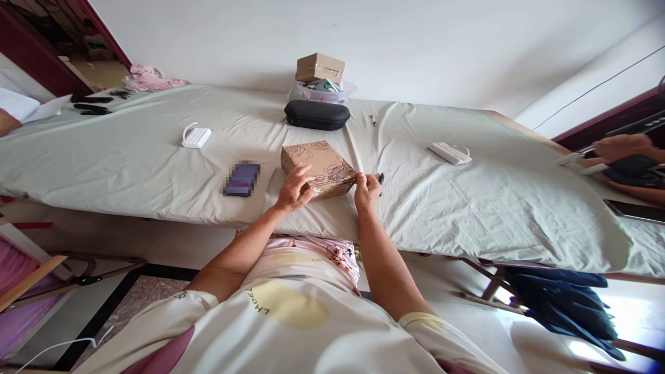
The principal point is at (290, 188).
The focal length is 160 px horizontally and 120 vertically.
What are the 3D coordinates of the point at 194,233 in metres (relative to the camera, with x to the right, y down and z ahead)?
(-0.509, 0.318, 0.866)

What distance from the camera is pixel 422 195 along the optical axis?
1.674 feet

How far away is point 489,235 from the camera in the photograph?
0.433m

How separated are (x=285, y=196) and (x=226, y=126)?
23.75 inches

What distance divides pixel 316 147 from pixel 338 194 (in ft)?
0.640

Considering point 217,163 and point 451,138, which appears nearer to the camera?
point 217,163

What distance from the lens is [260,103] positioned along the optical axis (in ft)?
3.113

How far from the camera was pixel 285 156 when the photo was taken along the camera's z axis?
0.452 meters

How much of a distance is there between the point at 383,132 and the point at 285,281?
855mm

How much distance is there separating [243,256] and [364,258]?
263 millimetres

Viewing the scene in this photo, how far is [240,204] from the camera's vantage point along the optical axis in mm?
452

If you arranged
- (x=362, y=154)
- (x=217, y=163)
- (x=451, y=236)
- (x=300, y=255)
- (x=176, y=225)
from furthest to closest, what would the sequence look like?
1. (x=176, y=225)
2. (x=362, y=154)
3. (x=217, y=163)
4. (x=451, y=236)
5. (x=300, y=255)

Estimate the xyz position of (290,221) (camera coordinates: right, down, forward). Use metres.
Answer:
(-0.002, 0.114, 0.425)

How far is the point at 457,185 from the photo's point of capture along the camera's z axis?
550 mm

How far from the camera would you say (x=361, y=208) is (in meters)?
0.409

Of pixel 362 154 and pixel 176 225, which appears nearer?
pixel 362 154

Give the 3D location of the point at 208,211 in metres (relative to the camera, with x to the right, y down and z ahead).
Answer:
(-0.222, 0.084, 0.438)

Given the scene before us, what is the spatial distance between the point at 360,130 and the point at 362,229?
2.045ft

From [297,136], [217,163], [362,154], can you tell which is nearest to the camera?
[217,163]

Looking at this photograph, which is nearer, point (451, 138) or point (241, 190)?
point (241, 190)

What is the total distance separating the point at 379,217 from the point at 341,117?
571 mm

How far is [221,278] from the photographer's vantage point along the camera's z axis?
0.270 meters

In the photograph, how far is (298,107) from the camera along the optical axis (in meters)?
0.694
